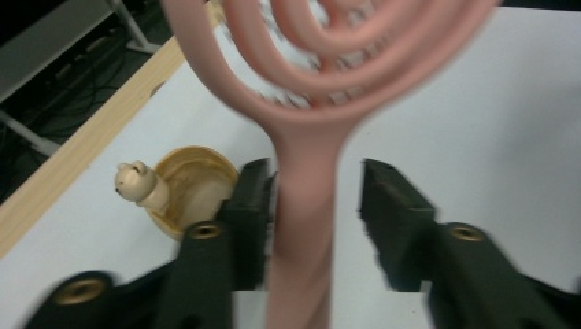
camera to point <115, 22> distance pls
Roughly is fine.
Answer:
roughly 73 in
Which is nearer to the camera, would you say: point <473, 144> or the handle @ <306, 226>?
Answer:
the handle @ <306, 226>
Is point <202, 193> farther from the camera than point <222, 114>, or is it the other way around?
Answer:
point <222, 114>
